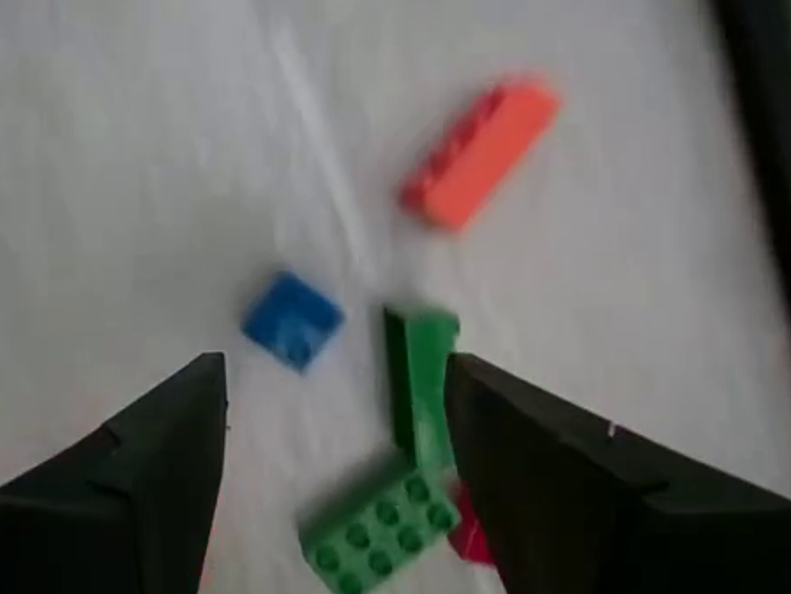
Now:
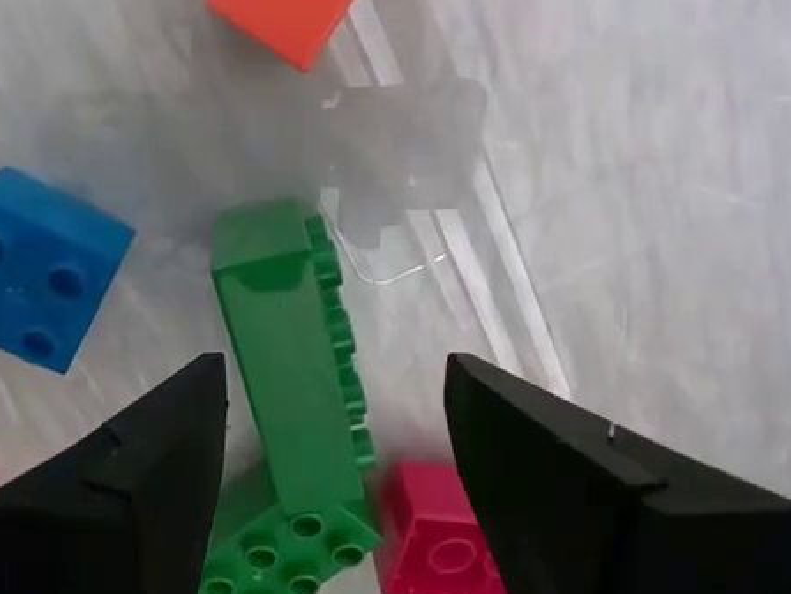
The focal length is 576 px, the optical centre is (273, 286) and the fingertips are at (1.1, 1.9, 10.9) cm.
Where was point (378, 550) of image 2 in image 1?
[454, 529]
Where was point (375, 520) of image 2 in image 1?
[457, 503]
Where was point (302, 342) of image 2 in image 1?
[435, 372]
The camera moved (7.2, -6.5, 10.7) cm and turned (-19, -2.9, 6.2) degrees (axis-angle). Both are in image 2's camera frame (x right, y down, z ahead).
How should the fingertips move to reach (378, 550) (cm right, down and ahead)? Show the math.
Match in image 1: (454, 529)
Lens distortion: small
Corrected for the turn = (454, 529) rotated by (19, 2.9, -6.2) degrees = (486, 307)
Disparity in y = 307 − 550 = -243 px
Pixels from centre = 307 − 286 = 21 px
Depth = (focal length × move down − pixels from centre × move ahead) / disparity = (576 × (-6.5) − 21 × 10.7) / (-243) = (-3744 − 224.7) / (-243) = -3968.7 / (-243) = 16.3 cm
Right of the camera = (x − centre x) × depth / focal length = (378 − 273) × 16.3 / 576 = 3.0 cm
Down from the camera = (y − centre y) × depth / focal length = (550 − 286) × 16.3 / 576 = 7.5 cm
From the fingertips = (right, down, depth) − fingertips = (3.0, 7.5, 16.3) − (1.1, 1.9, 10.9) = (1.9, 5.6, 5.4) cm
Between the fingers? no
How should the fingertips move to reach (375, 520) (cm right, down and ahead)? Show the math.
Match in image 1: (457, 503)
Lens distortion: small
Corrected for the turn = (457, 503) rotated by (19, 2.9, -6.2) degrees = (489, 283)
Disparity in y = 283 − 520 = -237 px
Pixels from centre = 283 − 286 = -3 px
Depth = (focal length × move down − pixels from centre × move ahead) / disparity = (576 × (-6.5) − (-3) × 10.7) / (-237) = (-3744 − (-32.1)) / (-237) = -3711.9 / (-237) = 15.7 cm
Right of the camera = (x − centre x) × depth / focal length = (375 − 273) × 15.7 / 576 = 2.8 cm
Down from the camera = (y − centre y) × depth / focal length = (520 − 286) × 15.7 / 576 = 6.4 cm
From the fingertips = (right, down, depth) − fingertips = (2.8, 6.4, 15.7) − (1.1, 1.9, 10.9) = (1.7, 4.5, 4.8) cm
Between the fingers? no
